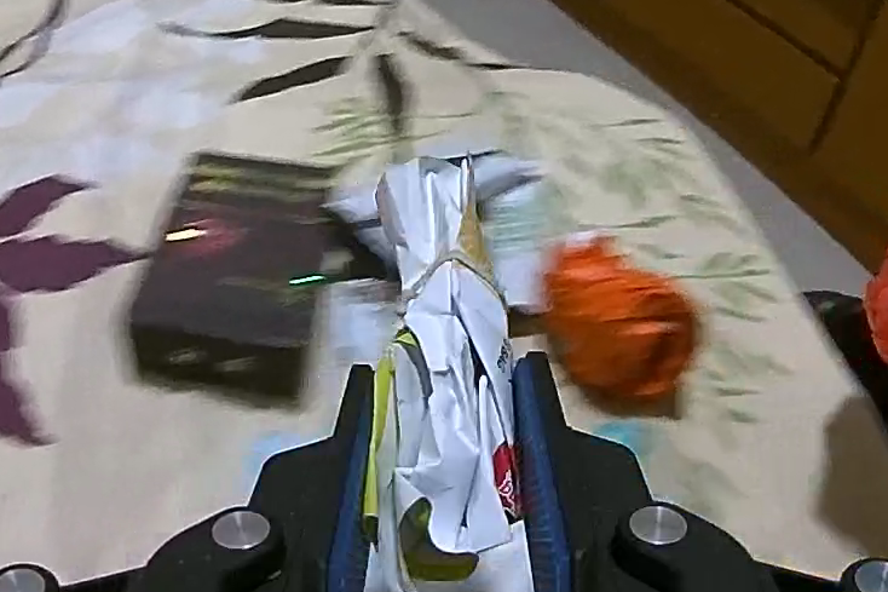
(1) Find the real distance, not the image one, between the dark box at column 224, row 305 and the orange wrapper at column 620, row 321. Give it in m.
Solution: 0.116
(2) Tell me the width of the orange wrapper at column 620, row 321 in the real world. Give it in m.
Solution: 0.052
